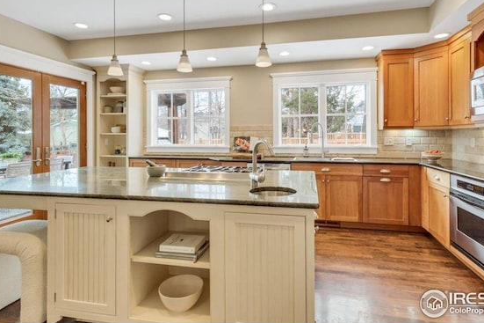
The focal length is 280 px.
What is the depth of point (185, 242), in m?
1.80
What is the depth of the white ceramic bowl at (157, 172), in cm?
235.0
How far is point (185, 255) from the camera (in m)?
1.75
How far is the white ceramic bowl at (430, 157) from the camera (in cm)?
356.4
